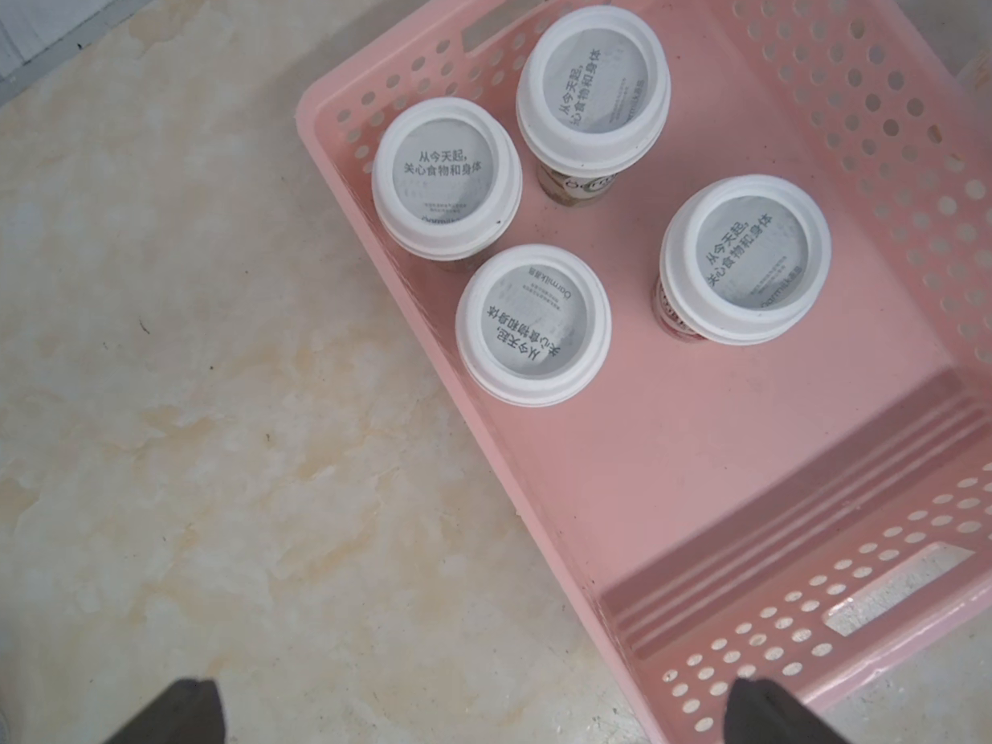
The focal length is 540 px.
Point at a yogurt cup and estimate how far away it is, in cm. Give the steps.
Position in the image: (595, 91)
Opposite edges: (535, 45), (642, 156)
Size in the image = √((642 − 535)² + (156 − 45)²) = 154 px
True size ≈ 6.8 cm
Depth = focal length × true size / size in the image = 540 × 6.8 / 154 = 23.8 cm
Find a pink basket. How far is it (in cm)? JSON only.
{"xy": [783, 503], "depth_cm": 29.6}
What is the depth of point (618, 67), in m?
0.245
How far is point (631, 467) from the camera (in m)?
0.303
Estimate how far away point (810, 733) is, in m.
0.075
